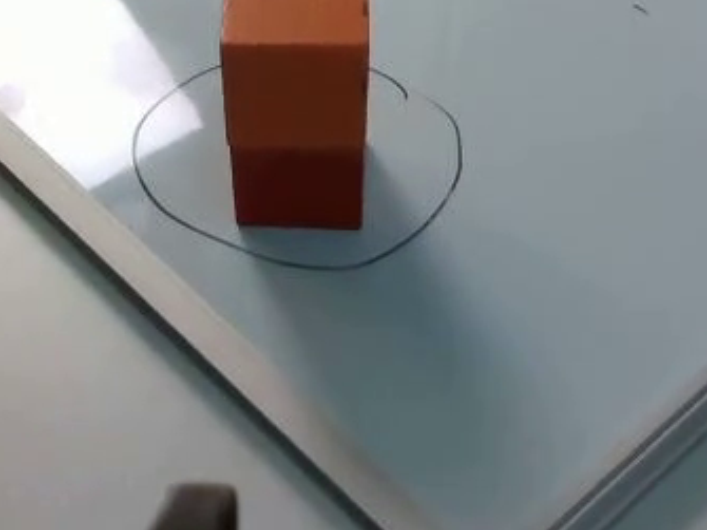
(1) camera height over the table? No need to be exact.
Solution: 38 cm
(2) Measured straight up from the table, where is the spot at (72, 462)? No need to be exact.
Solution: 0 cm
